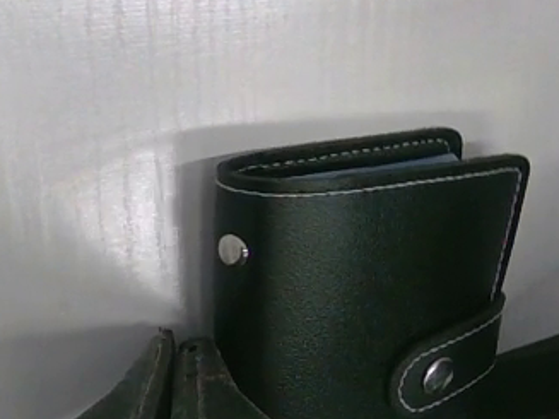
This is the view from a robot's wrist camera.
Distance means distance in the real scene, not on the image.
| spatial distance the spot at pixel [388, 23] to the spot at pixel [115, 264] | 0.081 m |
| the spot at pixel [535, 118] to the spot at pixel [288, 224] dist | 0.092 m |
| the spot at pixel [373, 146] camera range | 0.151 m |
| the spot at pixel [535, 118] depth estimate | 0.190 m |
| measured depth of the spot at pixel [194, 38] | 0.133 m |
